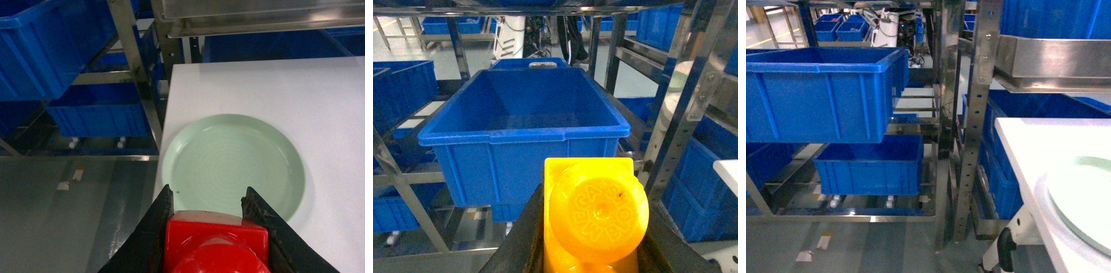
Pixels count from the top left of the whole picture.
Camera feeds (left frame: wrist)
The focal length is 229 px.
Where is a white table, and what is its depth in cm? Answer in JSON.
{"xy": [331, 102], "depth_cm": 37.2}
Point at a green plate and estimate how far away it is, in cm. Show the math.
Position in the image: (234, 165)
Edges: (164, 157), (304, 172)
Apparent span = sqrt((304 - 164)^2 + (172 - 157)^2) = 141 px
Actual span ≈ 18.1 cm
Depth = focal length * actual span / apparent span = 229 * 18.1 / 141 = 29.4 cm
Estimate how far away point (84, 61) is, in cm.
60.1
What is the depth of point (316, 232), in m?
0.26
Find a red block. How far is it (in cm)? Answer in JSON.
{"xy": [216, 247], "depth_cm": 6.0}
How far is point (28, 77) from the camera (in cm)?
44.8
